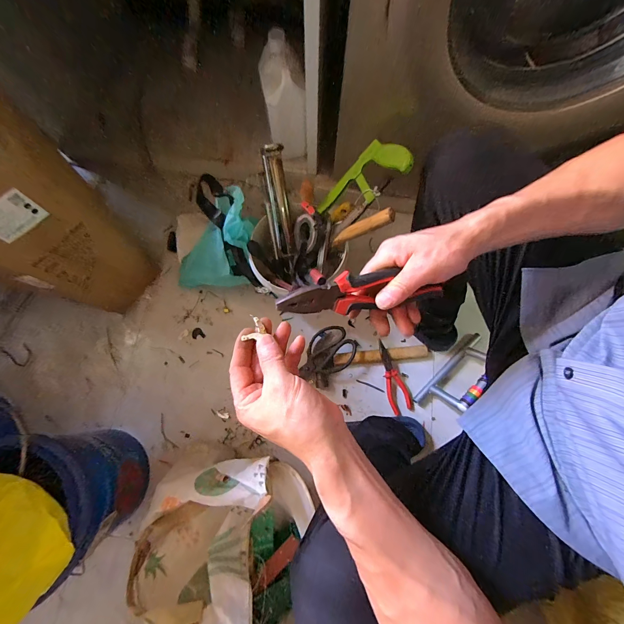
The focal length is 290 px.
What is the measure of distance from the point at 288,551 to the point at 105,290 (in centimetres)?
66.8

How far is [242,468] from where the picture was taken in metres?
0.515

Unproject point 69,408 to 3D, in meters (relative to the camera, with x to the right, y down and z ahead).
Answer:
(-0.596, 0.237, 0.710)

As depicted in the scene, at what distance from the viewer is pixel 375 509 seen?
0.245 metres

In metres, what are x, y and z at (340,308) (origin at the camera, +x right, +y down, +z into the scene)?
(0.031, -0.004, 0.314)

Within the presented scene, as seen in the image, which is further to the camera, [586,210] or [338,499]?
[586,210]

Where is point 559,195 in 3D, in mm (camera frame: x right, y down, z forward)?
(245, -116, 286)

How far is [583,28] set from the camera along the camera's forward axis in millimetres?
462

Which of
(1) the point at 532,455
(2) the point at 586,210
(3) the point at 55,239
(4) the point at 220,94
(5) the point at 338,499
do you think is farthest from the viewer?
(4) the point at 220,94

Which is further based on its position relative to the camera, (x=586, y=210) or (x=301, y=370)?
(x=301, y=370)

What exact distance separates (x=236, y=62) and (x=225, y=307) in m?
0.585

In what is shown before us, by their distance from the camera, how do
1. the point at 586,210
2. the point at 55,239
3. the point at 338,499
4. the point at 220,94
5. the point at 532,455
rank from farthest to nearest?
1. the point at 220,94
2. the point at 55,239
3. the point at 532,455
4. the point at 586,210
5. the point at 338,499

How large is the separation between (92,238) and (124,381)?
1.167 feet

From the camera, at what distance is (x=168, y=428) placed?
2.381 feet

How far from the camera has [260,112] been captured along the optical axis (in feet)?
2.515

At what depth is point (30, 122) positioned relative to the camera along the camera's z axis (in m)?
0.610

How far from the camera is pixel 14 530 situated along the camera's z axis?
384mm

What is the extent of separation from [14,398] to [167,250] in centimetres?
52.8

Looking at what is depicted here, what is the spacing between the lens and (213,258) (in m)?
0.701

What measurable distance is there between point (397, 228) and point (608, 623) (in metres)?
0.817

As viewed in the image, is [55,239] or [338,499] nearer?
[338,499]

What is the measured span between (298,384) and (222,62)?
0.782m

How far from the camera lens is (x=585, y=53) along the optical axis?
49.0cm
